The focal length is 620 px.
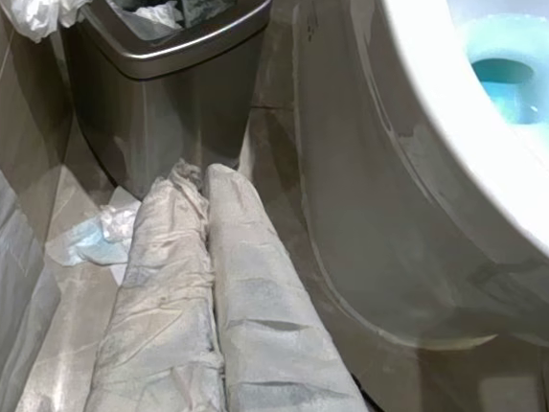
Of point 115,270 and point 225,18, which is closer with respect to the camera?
point 225,18

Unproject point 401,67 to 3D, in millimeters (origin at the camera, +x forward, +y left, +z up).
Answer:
(451, -84, 94)

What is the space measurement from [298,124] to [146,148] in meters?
0.300

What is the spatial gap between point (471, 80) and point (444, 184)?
7.5cm

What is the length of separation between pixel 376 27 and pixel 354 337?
16.85 inches

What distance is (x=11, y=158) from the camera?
2.057 feet

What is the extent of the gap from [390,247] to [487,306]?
0.484 feet

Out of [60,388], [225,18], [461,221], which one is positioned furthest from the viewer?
[60,388]

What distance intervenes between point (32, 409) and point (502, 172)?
0.557m

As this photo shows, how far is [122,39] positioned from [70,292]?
1.129ft

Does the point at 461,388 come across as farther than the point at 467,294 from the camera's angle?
Yes

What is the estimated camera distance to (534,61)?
70.9 cm

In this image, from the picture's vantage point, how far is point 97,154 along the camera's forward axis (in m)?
0.794

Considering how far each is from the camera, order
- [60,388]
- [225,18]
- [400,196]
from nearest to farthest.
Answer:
[400,196] < [225,18] < [60,388]

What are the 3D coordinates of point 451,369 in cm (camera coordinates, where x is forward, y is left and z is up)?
(78.7, -20.5, -19.5)

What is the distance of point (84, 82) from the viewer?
68.2 cm

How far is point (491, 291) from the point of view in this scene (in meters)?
0.480

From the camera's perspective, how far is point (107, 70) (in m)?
0.616

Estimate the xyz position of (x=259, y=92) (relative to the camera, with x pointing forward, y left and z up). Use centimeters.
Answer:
(97.9, 2.6, 17.4)

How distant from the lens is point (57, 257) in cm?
78.6

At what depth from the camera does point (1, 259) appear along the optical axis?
314mm

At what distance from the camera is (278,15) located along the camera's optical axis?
3.517 ft

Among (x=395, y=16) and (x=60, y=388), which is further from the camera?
(x=60, y=388)
